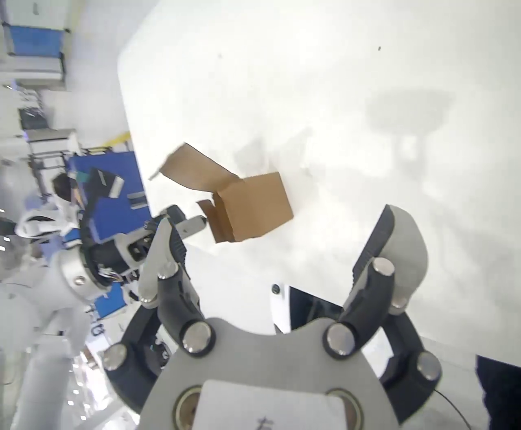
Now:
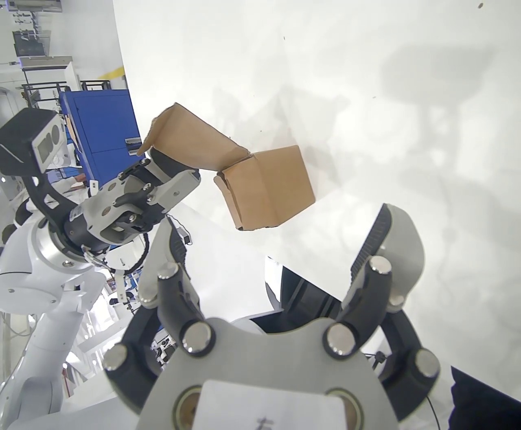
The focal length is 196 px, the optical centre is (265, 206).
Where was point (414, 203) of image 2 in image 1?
[373, 198]
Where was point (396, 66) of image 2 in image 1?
[335, 103]
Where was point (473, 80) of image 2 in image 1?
[387, 101]
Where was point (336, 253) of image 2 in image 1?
[326, 258]
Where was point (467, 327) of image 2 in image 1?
[453, 302]
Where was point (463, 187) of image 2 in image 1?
[404, 177]
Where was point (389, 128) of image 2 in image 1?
[340, 145]
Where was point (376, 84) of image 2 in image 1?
[324, 117]
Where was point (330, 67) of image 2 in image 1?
[291, 111]
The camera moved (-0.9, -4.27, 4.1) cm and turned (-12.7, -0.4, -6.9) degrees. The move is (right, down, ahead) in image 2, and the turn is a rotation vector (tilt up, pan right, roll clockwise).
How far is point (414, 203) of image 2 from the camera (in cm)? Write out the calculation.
Match in image 1: (373, 198)
Lens distortion: small
With the camera's turn undone = (373, 198) rotated by (12.7, 0.4, 6.9) degrees = (381, 167)
Parallax in y = 167 - 203 = -36 px
Pixels from centre = 167 - 206 = -39 px
Depth = (focal length * move down - pixels from centre * move ahead) / parallax = (196 * (-4.27) - (-39) * 4.1) / (-36) = (-836.92 - (-159.9)) / (-36) = -677.02 / (-36) = 18.8 cm
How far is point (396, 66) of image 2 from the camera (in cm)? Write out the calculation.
Match in image 1: (335, 103)
Lens distortion: too large to triangulate
Estimated depth ~ 16.1 cm
